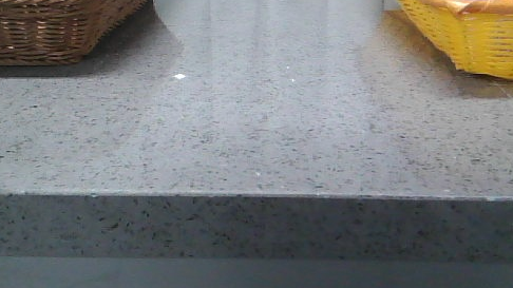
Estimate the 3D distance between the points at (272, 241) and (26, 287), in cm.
15.0
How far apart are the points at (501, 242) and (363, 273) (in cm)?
7.6
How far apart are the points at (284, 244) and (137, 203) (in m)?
0.07
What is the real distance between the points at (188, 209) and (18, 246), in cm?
9.1
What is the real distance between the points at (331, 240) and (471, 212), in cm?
6.9
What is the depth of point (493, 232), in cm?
25.5
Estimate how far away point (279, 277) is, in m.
0.29
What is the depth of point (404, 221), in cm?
25.4
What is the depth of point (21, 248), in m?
0.27
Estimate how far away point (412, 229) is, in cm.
25.6
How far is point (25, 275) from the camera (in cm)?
29.5
